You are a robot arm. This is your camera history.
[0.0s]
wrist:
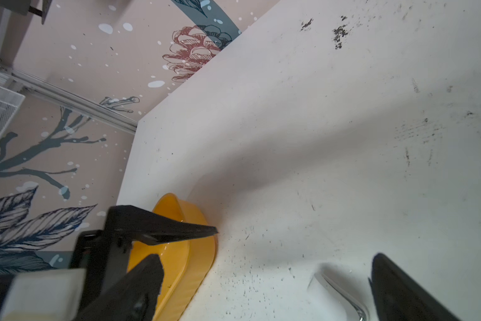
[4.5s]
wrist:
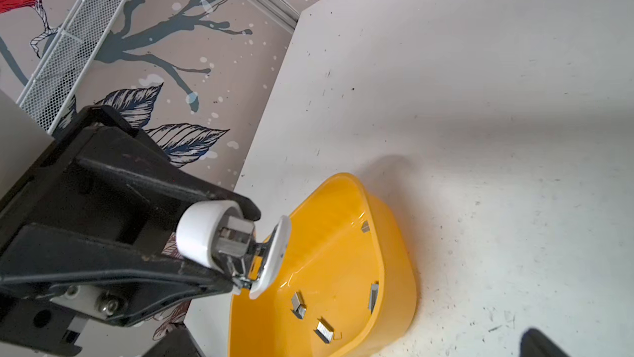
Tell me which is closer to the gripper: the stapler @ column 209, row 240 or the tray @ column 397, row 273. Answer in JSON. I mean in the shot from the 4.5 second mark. {"value": "stapler"}
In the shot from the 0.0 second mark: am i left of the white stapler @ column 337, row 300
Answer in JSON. {"value": true}
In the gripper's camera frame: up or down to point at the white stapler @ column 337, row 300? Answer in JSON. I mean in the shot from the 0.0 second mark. {"value": "down"}
